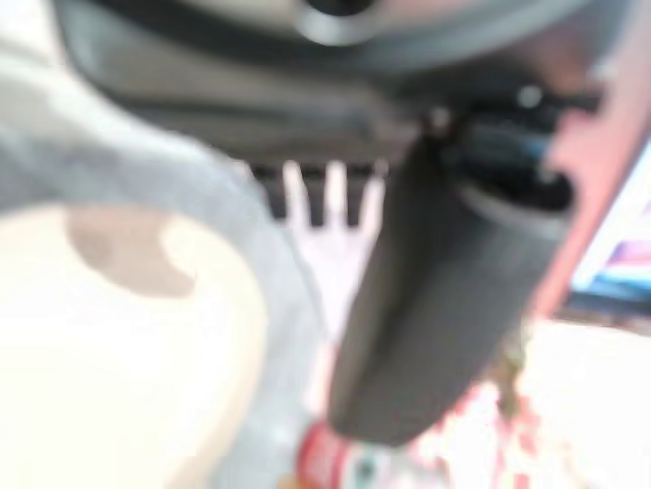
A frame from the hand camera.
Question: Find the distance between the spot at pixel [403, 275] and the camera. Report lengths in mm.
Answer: It's roughly 61 mm from the lens.

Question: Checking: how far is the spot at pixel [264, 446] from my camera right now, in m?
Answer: 0.274 m or so.

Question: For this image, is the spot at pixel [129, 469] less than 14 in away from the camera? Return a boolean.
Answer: True

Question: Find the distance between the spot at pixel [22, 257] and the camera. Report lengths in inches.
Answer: I'd estimate 4.2 in.

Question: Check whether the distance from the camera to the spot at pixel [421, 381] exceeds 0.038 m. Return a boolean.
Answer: True

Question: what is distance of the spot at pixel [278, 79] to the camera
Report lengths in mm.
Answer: Roughly 45 mm from the viewpoint.

